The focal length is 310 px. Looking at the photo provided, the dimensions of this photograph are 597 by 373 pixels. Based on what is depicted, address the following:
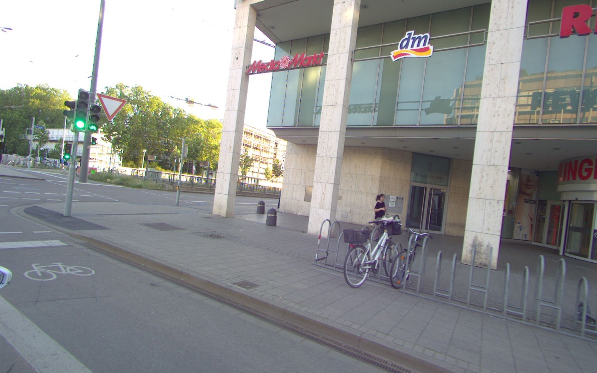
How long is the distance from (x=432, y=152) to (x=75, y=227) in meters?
15.1

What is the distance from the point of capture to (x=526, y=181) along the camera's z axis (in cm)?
1780

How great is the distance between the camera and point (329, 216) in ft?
36.1

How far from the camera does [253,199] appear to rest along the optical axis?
34783mm

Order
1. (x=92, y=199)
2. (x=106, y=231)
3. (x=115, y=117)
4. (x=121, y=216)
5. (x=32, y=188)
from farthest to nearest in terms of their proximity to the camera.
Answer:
(x=32, y=188), (x=92, y=199), (x=121, y=216), (x=115, y=117), (x=106, y=231)

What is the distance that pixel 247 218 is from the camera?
14661mm

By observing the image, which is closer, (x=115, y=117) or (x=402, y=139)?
(x=115, y=117)

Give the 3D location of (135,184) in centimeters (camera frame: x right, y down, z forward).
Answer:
(-1406, -85, 2626)

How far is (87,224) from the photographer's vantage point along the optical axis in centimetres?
848

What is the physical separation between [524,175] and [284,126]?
46.4 feet

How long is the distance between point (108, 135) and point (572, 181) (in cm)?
3472

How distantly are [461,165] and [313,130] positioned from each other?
8570mm

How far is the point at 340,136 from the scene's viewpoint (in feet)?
36.3

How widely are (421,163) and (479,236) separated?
12.8 meters

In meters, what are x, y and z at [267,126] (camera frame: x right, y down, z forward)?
(-1.80, -3.61, 16.87)

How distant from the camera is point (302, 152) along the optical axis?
18654 mm

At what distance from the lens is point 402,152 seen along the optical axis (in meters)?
16.5

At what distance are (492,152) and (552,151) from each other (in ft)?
20.9

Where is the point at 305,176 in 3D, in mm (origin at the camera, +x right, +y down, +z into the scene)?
(318, -1062, 18482)

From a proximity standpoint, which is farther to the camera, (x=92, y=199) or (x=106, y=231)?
(x=92, y=199)

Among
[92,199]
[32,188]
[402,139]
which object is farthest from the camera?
[32,188]

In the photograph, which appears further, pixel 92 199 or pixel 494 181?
pixel 92 199

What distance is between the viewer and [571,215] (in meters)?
13.6
